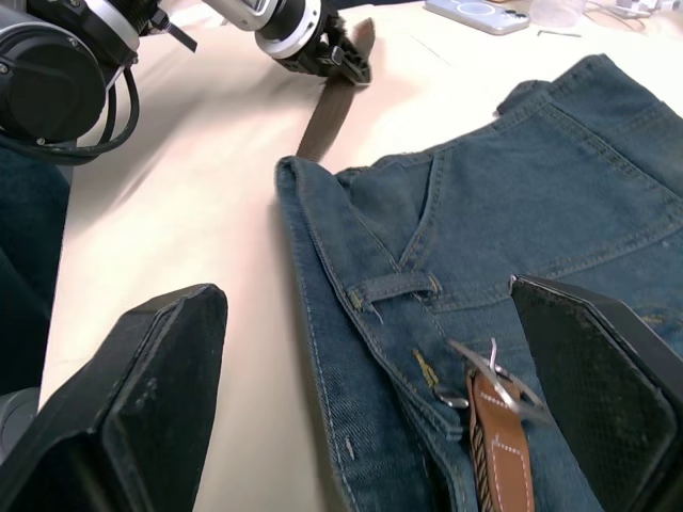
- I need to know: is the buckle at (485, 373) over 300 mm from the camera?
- Nope.
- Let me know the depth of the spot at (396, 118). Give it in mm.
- 373 mm.
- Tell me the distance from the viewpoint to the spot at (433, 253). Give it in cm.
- 23.8 cm.
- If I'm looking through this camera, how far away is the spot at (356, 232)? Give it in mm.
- 245 mm.
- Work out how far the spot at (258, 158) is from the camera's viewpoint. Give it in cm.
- 33.7 cm.
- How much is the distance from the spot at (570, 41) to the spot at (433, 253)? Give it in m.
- 0.446 m.
